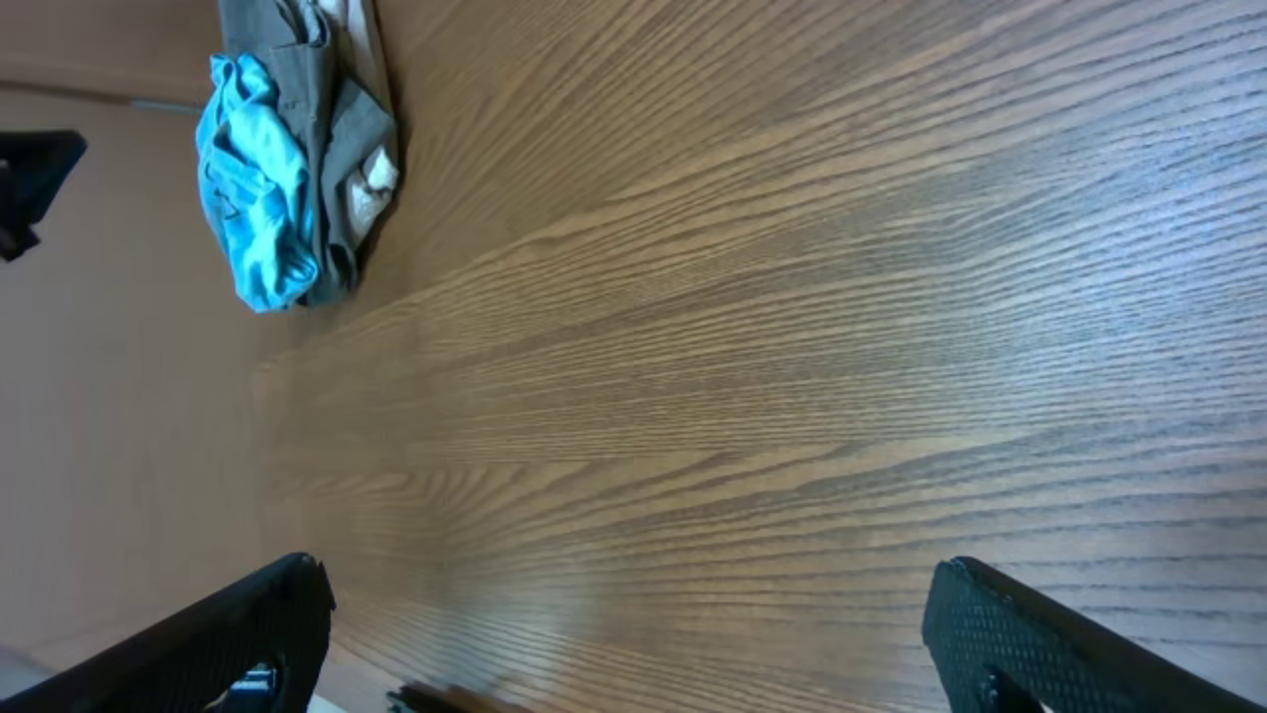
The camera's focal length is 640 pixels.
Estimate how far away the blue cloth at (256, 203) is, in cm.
62.8
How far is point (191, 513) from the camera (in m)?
0.848
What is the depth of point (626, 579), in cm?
40.3
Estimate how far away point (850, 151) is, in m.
0.294
